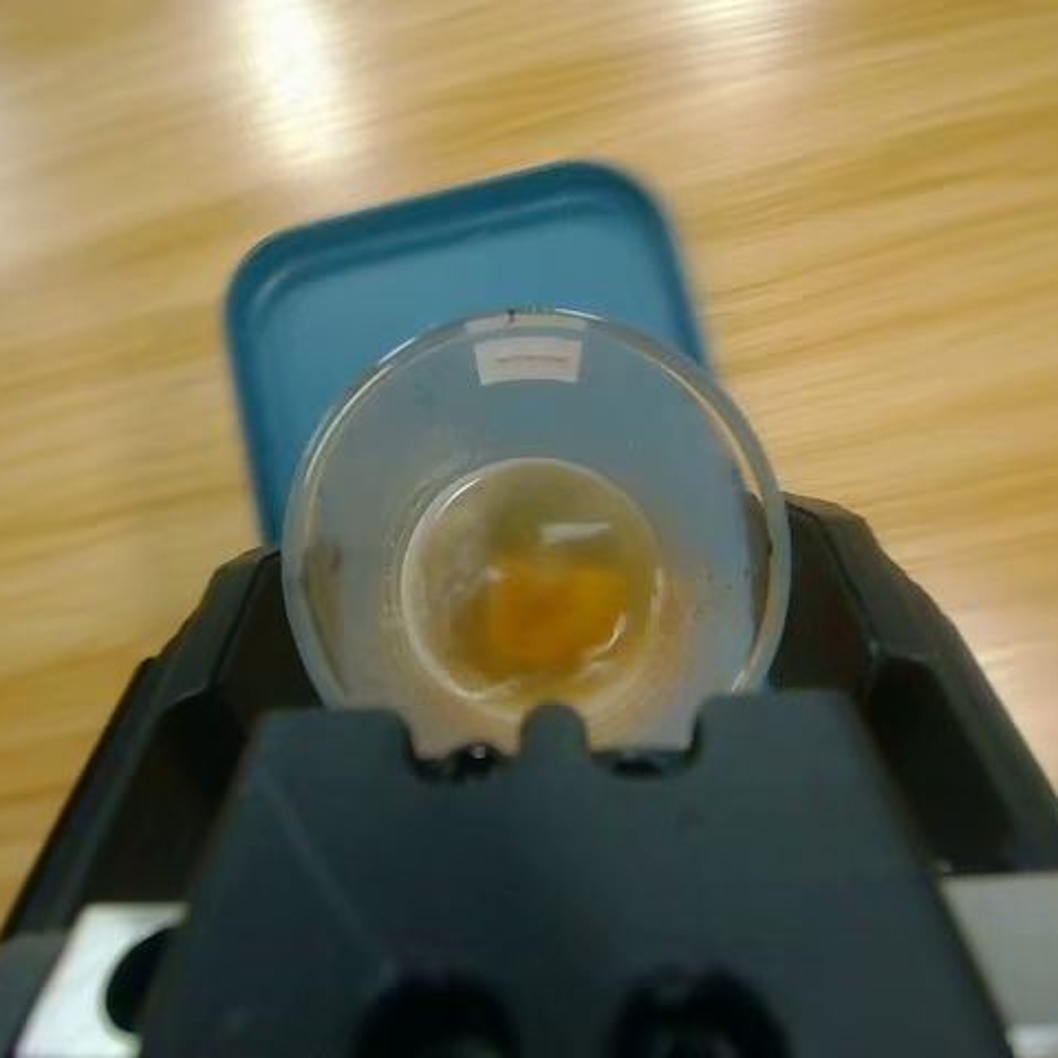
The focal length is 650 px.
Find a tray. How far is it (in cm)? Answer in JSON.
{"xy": [457, 252], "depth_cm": 24.9}
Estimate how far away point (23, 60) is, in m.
0.274
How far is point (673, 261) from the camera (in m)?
0.239
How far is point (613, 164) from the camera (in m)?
0.248
